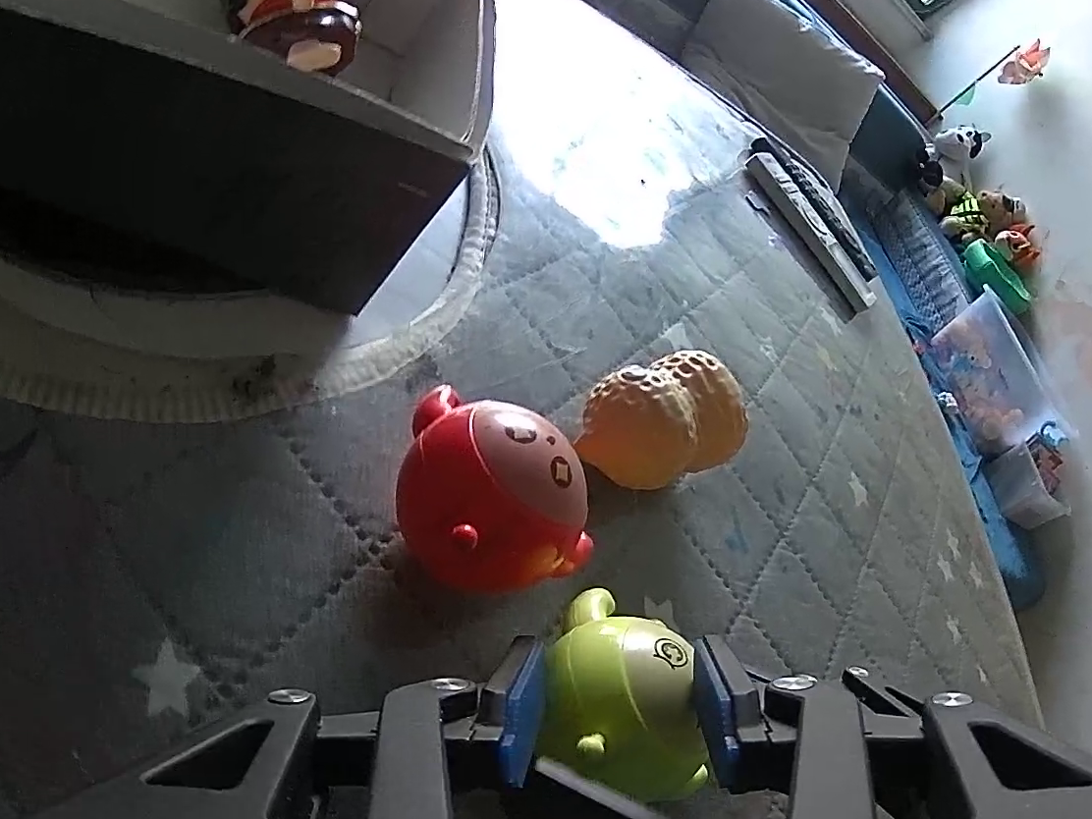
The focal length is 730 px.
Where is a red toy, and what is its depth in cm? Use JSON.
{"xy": [492, 486], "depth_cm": 16.4}
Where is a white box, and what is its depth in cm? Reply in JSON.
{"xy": [99, 92], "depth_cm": 12.3}
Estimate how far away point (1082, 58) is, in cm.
188.8
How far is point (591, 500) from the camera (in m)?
0.253
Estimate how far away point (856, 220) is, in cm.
211.1
